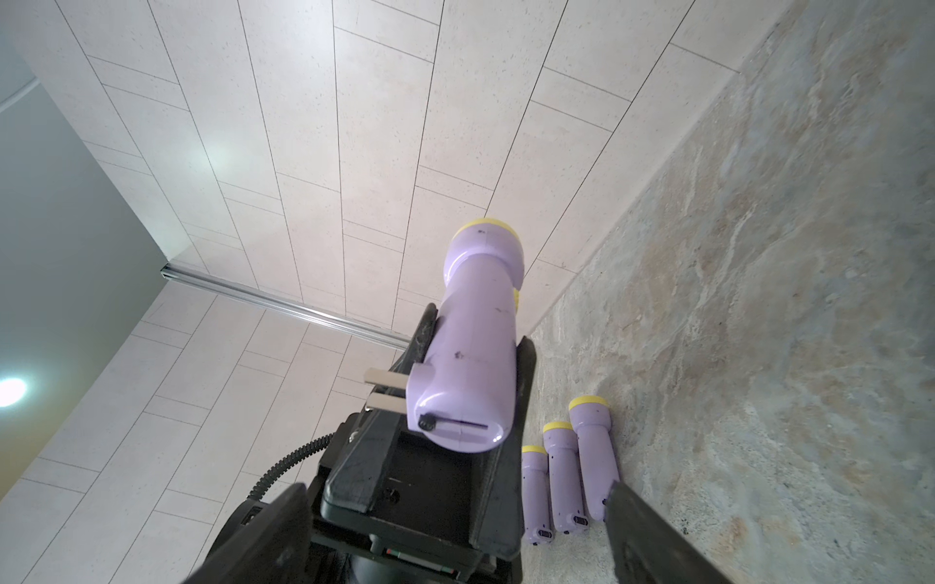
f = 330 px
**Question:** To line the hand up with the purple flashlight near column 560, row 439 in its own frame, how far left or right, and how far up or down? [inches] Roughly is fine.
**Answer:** 6 inches right, then 10 inches down

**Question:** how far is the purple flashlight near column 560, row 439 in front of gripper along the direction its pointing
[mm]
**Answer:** 264 millimetres

